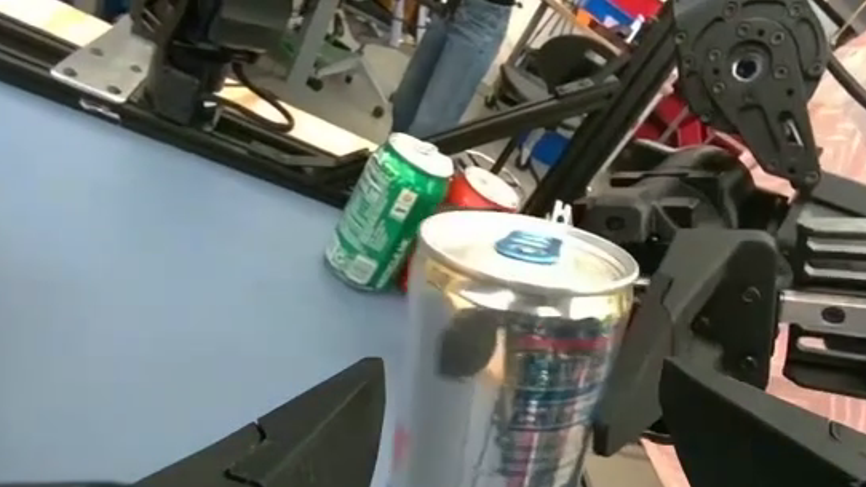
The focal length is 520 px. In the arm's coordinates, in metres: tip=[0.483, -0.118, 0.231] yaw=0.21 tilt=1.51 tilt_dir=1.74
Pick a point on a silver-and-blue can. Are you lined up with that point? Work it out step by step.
Silver-and-blue can: pixel (510, 382)
Where the gripper would land if it went straight down: (524, 381)
Gap right in the image ≈ -0.006 m
Gap up in the image ≈ -0.007 m
Image right, in the arm's axes = (cos(yaw), sin(yaw)) = (cos(0.21), sin(0.21)) = (0.978, 0.208)
Image up, in the arm's axes = (-sin(yaw), cos(yaw)) = (-0.208, 0.978)
Move = gap right * image right + gap up * image up = -0.006 * (0.978, 0.208) + (-0.007) * (-0.208, 0.978) = (-0.004, -0.008) m
New position = tip + move = (0.483, -0.118) + (-0.004, -0.008) = (0.479, -0.126) m
Distance to move = sqrt((-0.004)^2 + (-0.008)^2) = 0.009 m
Lined up (within 0.02 m)? 0.009 < 0.02, so yes
